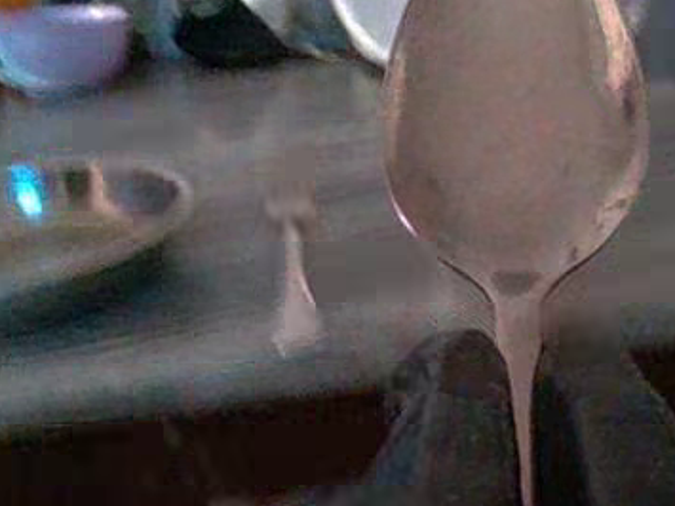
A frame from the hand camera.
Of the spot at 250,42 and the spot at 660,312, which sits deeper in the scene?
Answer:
The spot at 250,42 is the more distant one.
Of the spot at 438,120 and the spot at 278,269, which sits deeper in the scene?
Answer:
The spot at 278,269 is the more distant one.
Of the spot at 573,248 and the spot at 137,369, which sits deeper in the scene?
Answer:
The spot at 137,369 is the more distant one.
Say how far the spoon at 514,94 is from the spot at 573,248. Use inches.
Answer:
My estimate is 1.0 in.
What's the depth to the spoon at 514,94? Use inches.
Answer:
I'd estimate 4.6 in.
